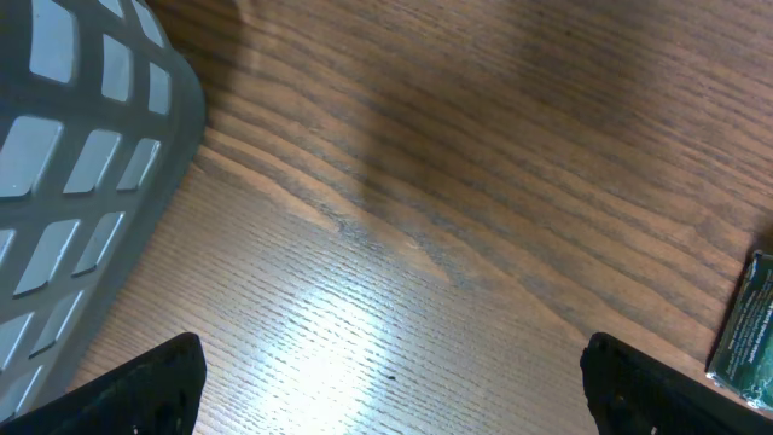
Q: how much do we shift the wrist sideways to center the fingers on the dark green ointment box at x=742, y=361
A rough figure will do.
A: 16 centimetres to the right.
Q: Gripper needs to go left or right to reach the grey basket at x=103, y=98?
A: Left.
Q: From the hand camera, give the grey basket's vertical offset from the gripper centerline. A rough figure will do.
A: 5 centimetres up.
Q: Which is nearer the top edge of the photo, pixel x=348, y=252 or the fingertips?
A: Pixel x=348, y=252.
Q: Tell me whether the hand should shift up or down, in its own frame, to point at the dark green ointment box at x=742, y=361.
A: Down.
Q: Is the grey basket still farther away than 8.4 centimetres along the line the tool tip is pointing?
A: No.
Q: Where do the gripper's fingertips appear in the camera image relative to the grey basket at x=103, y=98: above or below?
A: Below.
